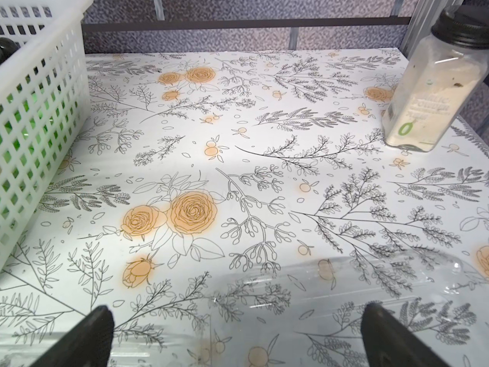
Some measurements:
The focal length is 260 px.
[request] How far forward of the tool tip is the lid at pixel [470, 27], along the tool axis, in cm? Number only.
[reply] 15.0
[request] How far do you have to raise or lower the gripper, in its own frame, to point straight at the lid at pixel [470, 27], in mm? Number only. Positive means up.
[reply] 91
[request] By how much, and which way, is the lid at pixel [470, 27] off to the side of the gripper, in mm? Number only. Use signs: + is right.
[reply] 170
